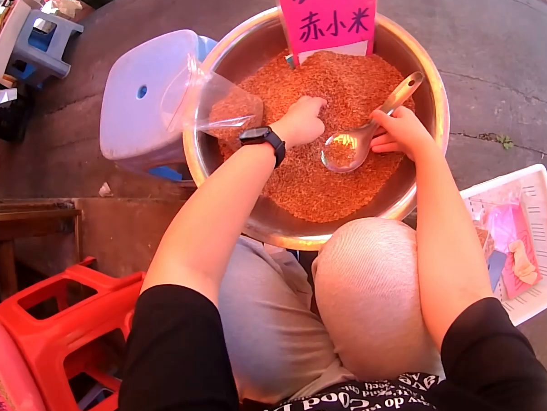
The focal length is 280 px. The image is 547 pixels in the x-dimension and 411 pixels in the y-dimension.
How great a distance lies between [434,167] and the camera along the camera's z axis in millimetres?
301

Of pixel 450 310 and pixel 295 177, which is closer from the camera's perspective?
pixel 450 310

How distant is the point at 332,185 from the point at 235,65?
11.66 inches

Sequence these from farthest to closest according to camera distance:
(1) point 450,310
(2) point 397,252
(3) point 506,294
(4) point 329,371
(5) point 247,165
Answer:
(3) point 506,294 > (4) point 329,371 > (5) point 247,165 > (2) point 397,252 > (1) point 450,310

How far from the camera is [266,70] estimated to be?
1.634ft

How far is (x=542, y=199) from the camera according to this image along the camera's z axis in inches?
17.37

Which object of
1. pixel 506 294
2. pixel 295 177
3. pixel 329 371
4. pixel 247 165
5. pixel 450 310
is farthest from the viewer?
pixel 506 294

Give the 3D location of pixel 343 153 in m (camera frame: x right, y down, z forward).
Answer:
(0.112, -0.086, 0.445)

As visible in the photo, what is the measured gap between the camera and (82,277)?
62.4cm

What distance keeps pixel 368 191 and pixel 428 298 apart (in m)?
0.250

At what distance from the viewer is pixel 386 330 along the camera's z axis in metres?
0.245

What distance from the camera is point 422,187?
0.310 m

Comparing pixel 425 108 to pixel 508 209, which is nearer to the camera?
pixel 425 108

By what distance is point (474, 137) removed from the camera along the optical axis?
0.704 meters

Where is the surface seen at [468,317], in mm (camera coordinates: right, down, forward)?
(163, 95, 181)

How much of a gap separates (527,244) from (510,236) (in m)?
0.072

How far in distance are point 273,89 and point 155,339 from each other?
1.435 feet

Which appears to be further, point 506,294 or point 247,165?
point 506,294

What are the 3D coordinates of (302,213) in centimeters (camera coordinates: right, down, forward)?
(4.8, 1.3, 46.9)

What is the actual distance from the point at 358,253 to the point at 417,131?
19.8 centimetres

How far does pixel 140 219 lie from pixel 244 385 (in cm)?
58.3

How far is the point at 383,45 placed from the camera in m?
0.404

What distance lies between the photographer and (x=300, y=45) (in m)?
0.401
